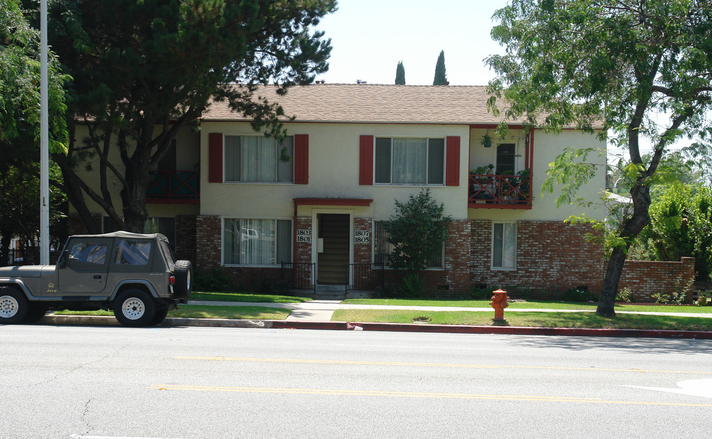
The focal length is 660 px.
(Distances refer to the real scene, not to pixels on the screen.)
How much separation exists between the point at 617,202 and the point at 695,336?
14.9ft

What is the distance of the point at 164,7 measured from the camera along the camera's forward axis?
16.1 metres

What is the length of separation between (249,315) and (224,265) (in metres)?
7.48

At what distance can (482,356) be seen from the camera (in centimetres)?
1079

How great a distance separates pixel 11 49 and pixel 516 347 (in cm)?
1269

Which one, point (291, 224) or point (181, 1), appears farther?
point (291, 224)

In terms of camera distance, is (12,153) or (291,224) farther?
(291,224)

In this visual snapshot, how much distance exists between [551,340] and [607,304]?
395cm

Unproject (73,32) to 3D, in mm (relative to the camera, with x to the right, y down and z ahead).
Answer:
(-7011, -4639, 16271)

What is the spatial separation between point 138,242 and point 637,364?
9323mm

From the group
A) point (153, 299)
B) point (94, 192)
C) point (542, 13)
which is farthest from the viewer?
point (94, 192)

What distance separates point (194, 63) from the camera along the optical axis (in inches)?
647

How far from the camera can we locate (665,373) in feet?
30.8

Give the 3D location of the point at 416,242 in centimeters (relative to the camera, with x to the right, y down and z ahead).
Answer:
(192, 74, 2116)

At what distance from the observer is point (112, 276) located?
12983mm

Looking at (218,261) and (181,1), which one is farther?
(218,261)

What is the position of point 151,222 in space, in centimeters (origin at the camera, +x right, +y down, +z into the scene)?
(-721, 12, 2313)

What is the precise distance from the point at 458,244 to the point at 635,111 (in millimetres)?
7522

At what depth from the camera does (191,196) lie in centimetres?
2256

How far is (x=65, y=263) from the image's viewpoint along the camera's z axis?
12.9m

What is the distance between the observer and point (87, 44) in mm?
16695

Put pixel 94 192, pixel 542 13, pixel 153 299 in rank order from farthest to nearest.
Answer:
pixel 94 192 → pixel 542 13 → pixel 153 299

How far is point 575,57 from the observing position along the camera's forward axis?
15.7 m
